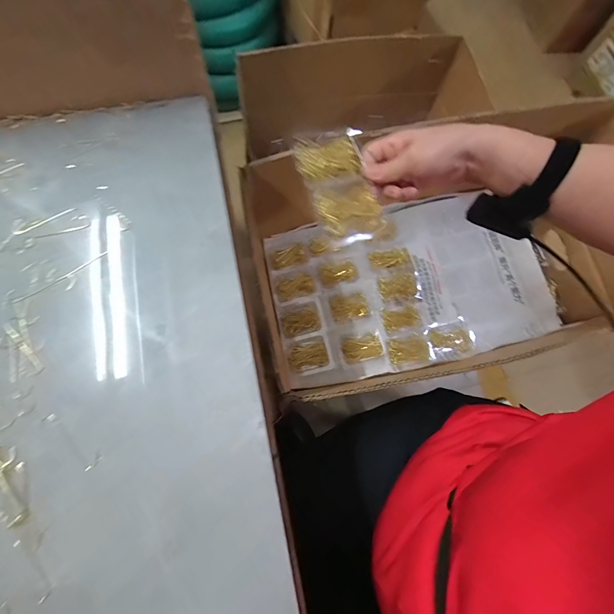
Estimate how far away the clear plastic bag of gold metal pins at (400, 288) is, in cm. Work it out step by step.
Opposite edges: (377, 286), (418, 286)
Physical size ~ 8.2 cm
Size in the image = 418 - 377 = 41 px
Focal length ~ 310 px
Distance from the camera = focal length * physical size / size in the image = 310 * 8.2 / 41 = 62.0 cm
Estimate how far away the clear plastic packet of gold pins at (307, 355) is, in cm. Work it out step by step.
Opposite edges: (288, 361), (329, 351)
Physical size ~ 8.0 cm
Size in the image = sqrt((329 - 288)**2 + (361 - 351)**2) = 42 px
Distance from the camera = focal length * physical size / size in the image = 310 * 8.0 / 42 = 59.0 cm
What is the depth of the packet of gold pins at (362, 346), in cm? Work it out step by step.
Opposite edges: (342, 353), (381, 343)
Physical size ~ 7.6 cm
Size in the image = sqrt((381 - 342)**2 + (353 - 343)**2) = 40 px
Distance from the camera = focal length * physical size / size in the image = 310 * 7.6 / 40 = 58.9 cm
